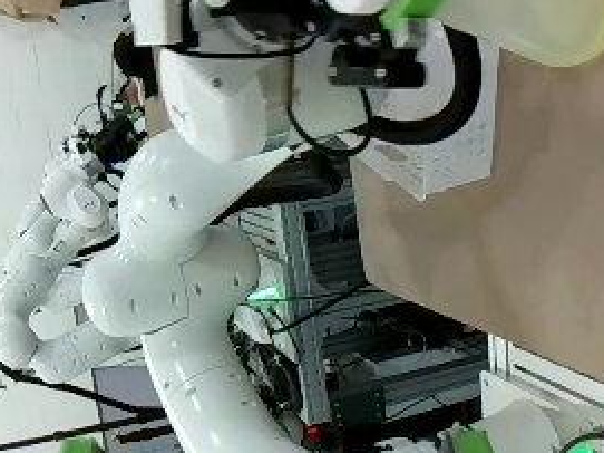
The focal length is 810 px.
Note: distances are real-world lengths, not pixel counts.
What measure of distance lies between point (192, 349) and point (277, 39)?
45.0 cm

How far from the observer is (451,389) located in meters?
2.11

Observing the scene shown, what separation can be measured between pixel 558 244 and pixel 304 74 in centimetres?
24.2

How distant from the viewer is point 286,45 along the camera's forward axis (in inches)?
20.37

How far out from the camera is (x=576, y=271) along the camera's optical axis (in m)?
0.61

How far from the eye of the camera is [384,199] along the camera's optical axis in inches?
37.27

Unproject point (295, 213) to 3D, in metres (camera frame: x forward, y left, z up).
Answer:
(1.865, 0.015, 0.031)

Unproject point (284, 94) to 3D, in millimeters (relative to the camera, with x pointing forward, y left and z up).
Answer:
(594, 12, 97)

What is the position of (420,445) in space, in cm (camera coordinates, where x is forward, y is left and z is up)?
(88.2, -13.5, -24.3)

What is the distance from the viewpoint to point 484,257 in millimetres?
745

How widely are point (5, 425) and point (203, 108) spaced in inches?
166.79

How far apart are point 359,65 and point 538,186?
0.26m

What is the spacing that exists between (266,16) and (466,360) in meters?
1.75

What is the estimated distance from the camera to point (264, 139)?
609 millimetres

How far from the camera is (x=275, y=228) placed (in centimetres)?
190.5

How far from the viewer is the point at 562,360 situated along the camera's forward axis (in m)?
0.64

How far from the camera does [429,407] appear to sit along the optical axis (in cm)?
213.5
